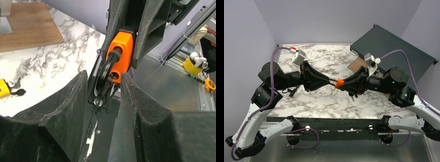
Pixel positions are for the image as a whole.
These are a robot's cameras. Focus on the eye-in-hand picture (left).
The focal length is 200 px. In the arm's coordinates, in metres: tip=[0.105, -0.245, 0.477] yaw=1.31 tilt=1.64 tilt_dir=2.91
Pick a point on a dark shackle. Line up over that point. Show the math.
Dark shackle: at (105, 72)
Spot straight below the gripper: (103, 77)
Gap right in the picture ≈ 0.001 m
Gap up in the picture ≈ 0.004 m
Picture right, in the arm's axes = (cos(yaw), sin(yaw)) = (cos(1.31), sin(1.31)) = (0.258, 0.966)
Picture up, in the arm's axes = (-sin(yaw), cos(yaw)) = (-0.966, 0.258)
Move = gap right × picture right + gap up × picture up = 0.001 × (0.258, 0.966) + 0.004 × (-0.966, 0.258) = (-0.004, 0.002) m
Goal = tip + move = (0.105, -0.245) + (-0.004, 0.002) = (0.101, -0.243) m
Length of the move = √((-0.004)² + 0.002²) = 0.004 m
Lined up already (within 0.02 m)? 0.004 < 0.02, so yes
